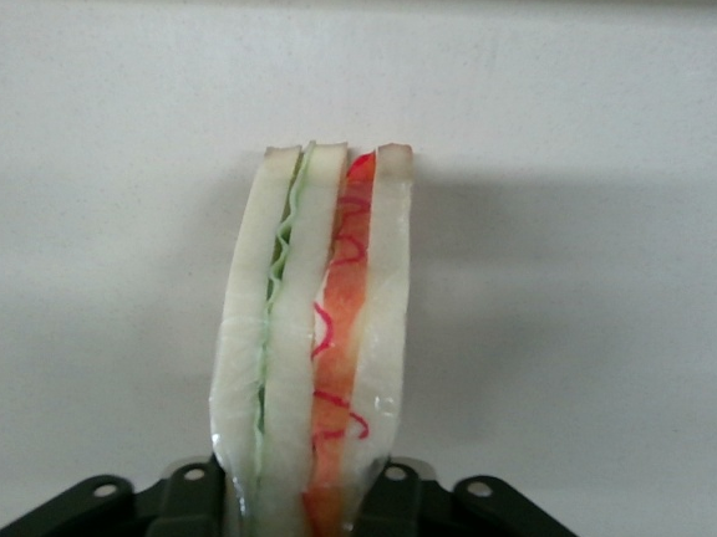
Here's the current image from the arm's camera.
How far are the surface at (431, 31) and the sandwich at (315, 362) from each other in m? Reply in plain English.

From the surface at (431, 31) to the sandwich at (315, 362) it is 0.113 m.

Please tell me the depth of the sandwich at (315, 362) as seen from the camera. I need it in m. Reply in plain English.

The sandwich at (315, 362) has a depth from the camera of 0.120 m.

What's the range from the camera to the pale tray at (568, 162) in m? Reply in plain English.

The picture puts the pale tray at (568, 162) at a depth of 0.172 m.

depth from camera for the surface at (438, 302)
I need it in m. Reply in plain English.

The z-distance from the camera to the surface at (438, 302) is 0.187 m.

